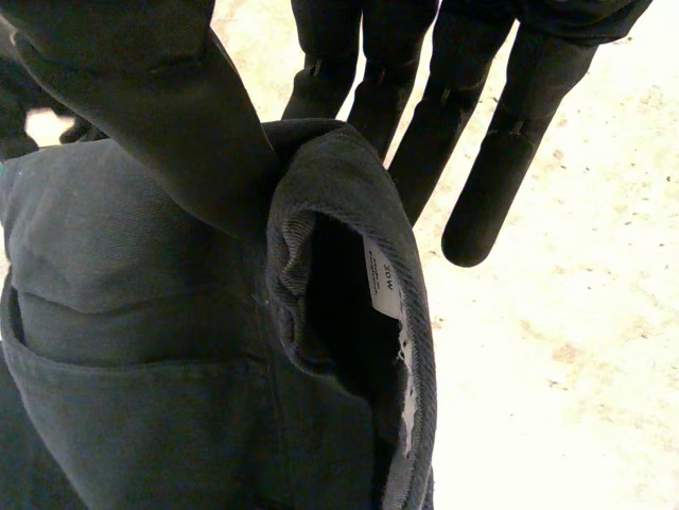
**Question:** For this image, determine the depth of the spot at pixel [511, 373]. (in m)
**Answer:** about 0.698 metres

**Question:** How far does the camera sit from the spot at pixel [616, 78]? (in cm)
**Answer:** about 58.8 centimetres

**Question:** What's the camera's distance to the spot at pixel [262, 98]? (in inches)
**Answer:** about 32.6 inches

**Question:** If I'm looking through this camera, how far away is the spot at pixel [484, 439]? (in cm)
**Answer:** about 72.7 centimetres

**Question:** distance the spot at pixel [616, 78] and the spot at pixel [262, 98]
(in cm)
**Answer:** about 59.9 centimetres

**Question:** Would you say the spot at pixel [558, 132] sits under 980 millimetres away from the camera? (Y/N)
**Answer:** Y

